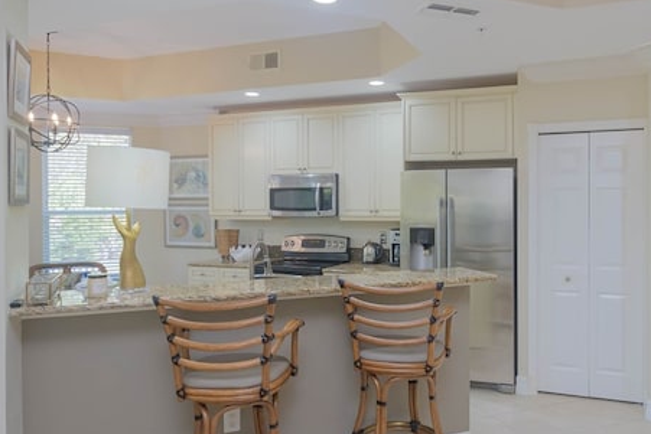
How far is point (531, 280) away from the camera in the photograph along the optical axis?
3868 millimetres

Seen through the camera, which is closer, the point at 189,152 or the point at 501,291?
the point at 501,291

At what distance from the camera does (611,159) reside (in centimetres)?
364

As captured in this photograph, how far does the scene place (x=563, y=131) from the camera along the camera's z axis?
377 centimetres

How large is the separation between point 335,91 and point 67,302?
3072mm

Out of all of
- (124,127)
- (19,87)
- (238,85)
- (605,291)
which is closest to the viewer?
(19,87)

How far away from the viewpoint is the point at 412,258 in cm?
417

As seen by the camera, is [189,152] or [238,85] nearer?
[238,85]

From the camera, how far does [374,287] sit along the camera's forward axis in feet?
8.03

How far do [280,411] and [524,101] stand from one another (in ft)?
9.14

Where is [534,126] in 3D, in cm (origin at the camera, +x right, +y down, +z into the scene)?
(157, -68, 385)

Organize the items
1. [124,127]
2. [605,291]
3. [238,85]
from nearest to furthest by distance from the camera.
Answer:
[605,291]
[238,85]
[124,127]

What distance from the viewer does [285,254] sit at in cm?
531

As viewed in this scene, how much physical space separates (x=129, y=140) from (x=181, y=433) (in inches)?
161

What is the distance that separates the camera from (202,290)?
2436mm

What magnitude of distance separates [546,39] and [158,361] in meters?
2.81

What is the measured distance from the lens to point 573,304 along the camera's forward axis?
380cm

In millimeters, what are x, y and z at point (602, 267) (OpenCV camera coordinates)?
(2017, 369, 3701)

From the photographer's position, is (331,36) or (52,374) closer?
(52,374)

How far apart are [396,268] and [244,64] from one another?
2212 mm

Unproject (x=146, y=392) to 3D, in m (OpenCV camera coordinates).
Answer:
(-0.78, 0.78, 2.46)

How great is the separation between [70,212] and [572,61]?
4.87 m

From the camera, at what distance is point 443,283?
8.07 ft
